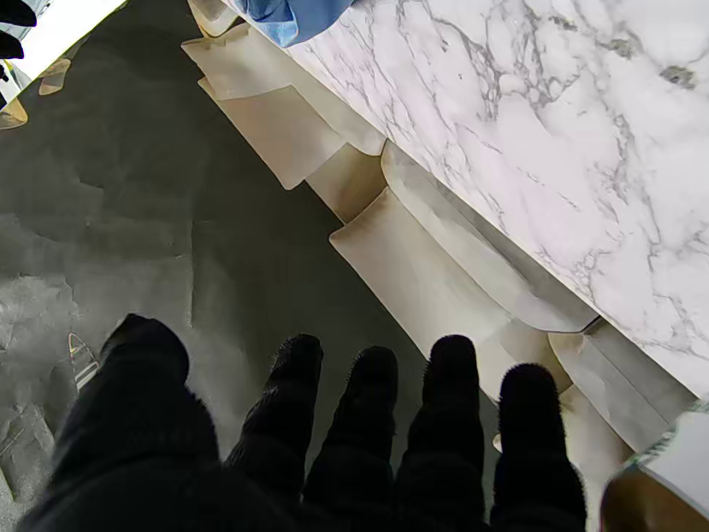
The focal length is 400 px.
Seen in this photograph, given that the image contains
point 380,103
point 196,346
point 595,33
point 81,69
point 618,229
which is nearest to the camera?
point 595,33

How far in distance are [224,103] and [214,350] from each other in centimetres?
49.5

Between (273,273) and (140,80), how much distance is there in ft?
1.814

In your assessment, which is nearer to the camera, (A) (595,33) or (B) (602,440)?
(A) (595,33)

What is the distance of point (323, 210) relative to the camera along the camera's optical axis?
744mm

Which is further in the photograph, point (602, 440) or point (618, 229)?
point (602, 440)

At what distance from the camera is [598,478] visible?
548mm

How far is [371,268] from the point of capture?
2.298 feet

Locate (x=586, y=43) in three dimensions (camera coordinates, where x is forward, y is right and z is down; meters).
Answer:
(0.189, 0.103, -0.099)

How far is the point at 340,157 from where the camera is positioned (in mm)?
766

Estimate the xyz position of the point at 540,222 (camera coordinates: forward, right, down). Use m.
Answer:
(0.356, 0.158, -0.037)

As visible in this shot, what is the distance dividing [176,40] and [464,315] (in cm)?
84.7

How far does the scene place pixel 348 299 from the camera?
0.692 metres

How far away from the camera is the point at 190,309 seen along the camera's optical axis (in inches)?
27.45

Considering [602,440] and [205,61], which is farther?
[205,61]

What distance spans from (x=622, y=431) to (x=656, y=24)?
56.8 centimetres

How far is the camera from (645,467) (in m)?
0.112

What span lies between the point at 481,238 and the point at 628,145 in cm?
43.7

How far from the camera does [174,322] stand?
69.7cm

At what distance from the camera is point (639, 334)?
0.362m

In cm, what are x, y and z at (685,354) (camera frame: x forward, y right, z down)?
(32.3, 25.7, 6.9)

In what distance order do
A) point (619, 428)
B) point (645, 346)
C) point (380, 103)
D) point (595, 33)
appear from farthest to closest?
point (619, 428) → point (380, 103) → point (645, 346) → point (595, 33)

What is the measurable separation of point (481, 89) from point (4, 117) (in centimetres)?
116.5
